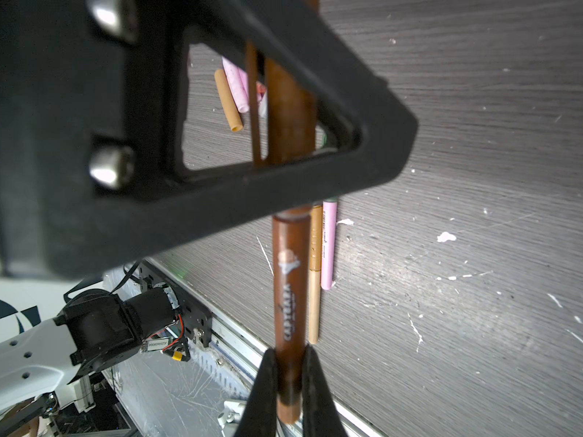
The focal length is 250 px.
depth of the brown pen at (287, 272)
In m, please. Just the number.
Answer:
0.071
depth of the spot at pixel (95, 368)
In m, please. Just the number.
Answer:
0.294
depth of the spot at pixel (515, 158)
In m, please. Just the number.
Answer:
0.145
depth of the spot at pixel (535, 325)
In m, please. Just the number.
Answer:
0.154
